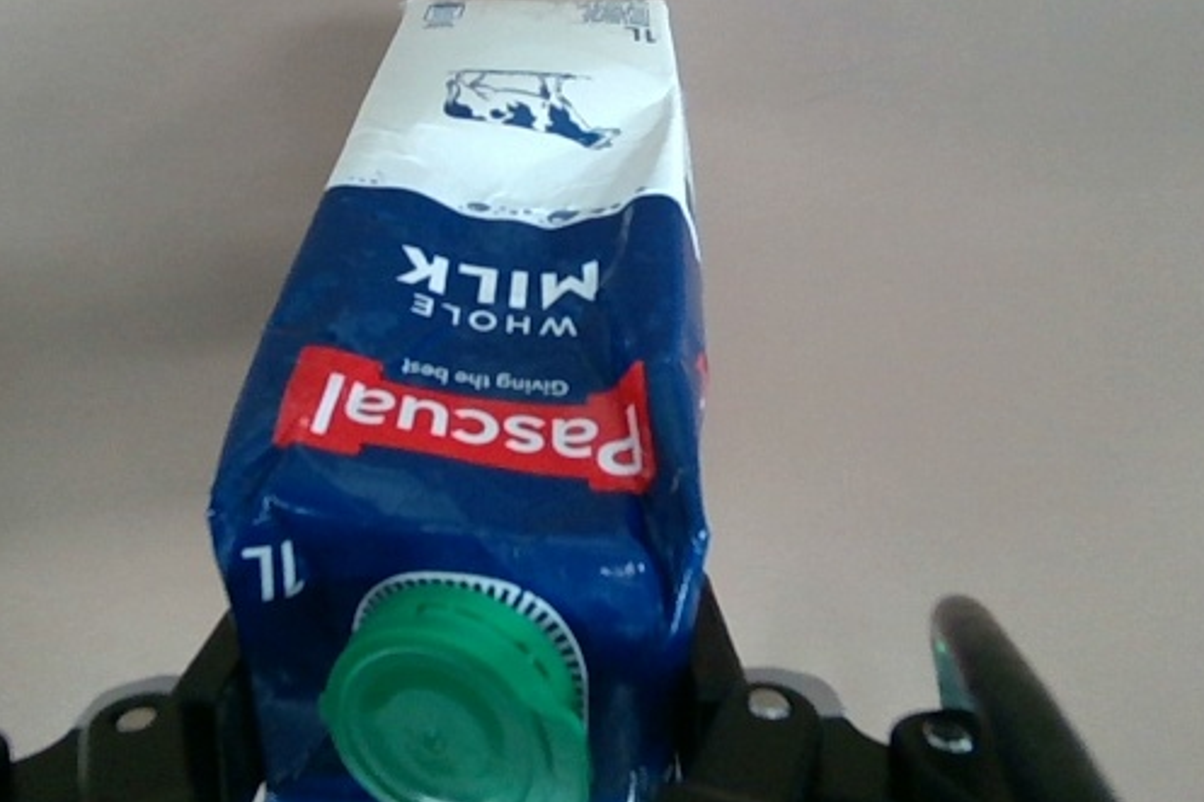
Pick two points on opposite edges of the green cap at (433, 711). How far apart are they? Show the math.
Physical span ≈ 3.2 cm
Opposite edges: (320, 711), (580, 711)
Span in the image = 580 − 320 = 260 px
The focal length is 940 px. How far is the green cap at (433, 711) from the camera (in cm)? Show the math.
Distance = focal length × physical span / span in the image = 940 × 3.2 / 260 = 11.6 cm
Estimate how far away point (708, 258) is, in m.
0.465
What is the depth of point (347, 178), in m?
0.180
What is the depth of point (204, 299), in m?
0.468
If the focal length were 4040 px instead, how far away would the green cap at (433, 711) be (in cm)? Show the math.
Distance = focal length × physical span / span in the image = 4040 × 3.2 / 260 = 49.7 cm
